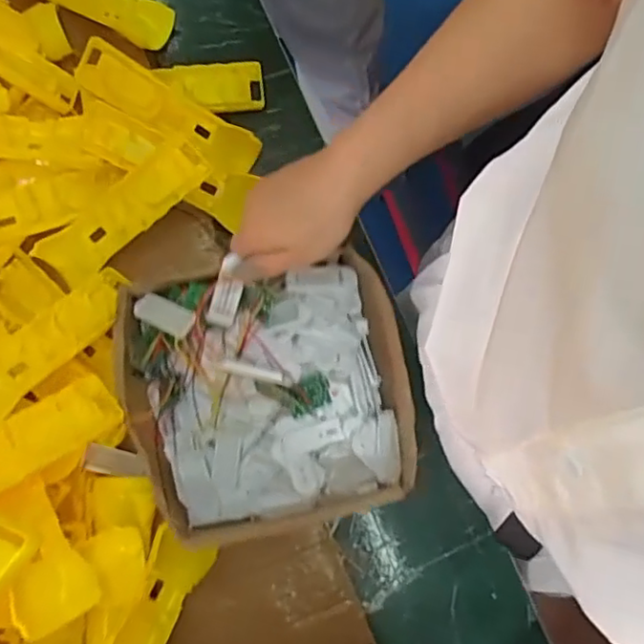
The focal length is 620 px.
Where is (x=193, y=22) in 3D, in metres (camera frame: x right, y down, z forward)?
(-0.124, -0.291, 0.599)

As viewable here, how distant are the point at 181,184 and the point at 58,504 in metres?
0.266

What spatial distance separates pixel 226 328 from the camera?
0.487 metres

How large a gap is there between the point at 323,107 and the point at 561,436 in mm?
1079

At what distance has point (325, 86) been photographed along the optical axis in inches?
45.28

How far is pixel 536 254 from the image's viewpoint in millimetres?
237

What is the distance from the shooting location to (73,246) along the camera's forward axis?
536 mm

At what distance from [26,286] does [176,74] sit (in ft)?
0.746

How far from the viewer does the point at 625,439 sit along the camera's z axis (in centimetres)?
20.3

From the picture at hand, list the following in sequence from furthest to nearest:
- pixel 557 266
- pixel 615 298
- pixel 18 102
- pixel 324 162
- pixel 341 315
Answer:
pixel 18 102, pixel 341 315, pixel 324 162, pixel 557 266, pixel 615 298

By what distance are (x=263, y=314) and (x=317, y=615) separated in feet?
0.831

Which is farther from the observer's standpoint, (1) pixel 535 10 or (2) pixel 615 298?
(1) pixel 535 10

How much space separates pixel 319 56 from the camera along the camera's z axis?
1.034 meters

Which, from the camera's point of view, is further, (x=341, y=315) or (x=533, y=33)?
(x=341, y=315)

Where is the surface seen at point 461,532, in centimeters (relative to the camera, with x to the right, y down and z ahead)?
(11.4, 17.2, 51.6)

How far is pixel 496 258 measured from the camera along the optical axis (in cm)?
32.9

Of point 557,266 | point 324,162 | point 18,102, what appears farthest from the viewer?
point 18,102

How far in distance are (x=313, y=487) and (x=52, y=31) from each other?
0.464 metres

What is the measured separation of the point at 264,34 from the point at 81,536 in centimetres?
46.8

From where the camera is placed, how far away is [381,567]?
1.678 feet

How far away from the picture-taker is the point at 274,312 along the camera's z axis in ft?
1.581

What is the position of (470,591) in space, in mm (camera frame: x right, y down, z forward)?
(120, 217, 507)

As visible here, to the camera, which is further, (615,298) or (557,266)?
(557,266)
